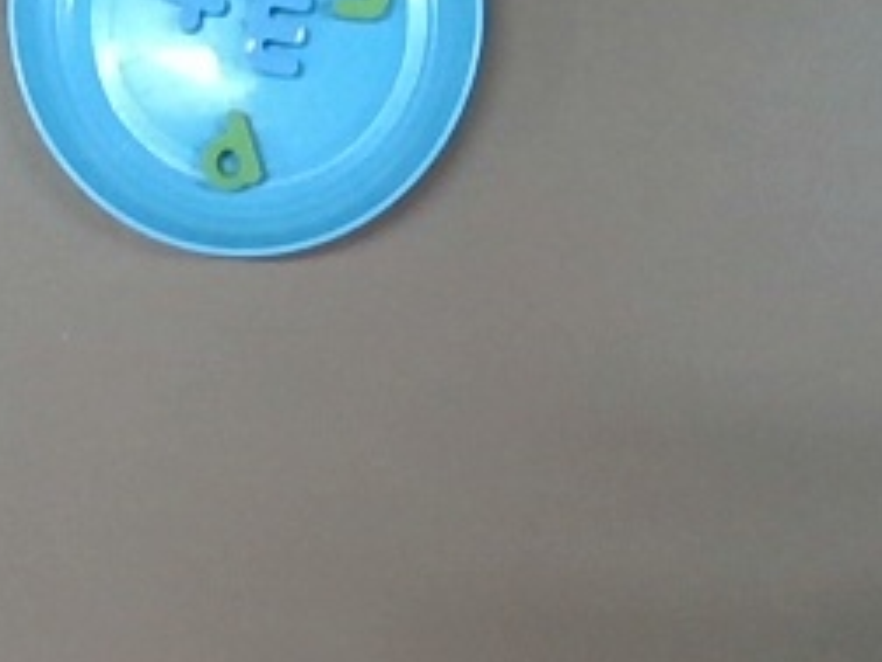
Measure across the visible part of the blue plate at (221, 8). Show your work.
Actual span ≈ 19.8 cm
Edges: (12, 8), (481, 8)
Apparent span = 481 - 12 = 469 px
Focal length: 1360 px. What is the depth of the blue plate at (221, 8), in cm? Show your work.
Depth = focal length × actual span / apparent span = 1360 × 19.8 / 469 = 57.4 cm
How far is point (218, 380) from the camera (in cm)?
62.0
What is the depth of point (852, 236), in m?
0.598
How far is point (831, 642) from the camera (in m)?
0.633
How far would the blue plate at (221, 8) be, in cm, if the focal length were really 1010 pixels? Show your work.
Depth = focal length × actual span / apparent span = 1010 × 19.8 / 469 = 42.6 cm
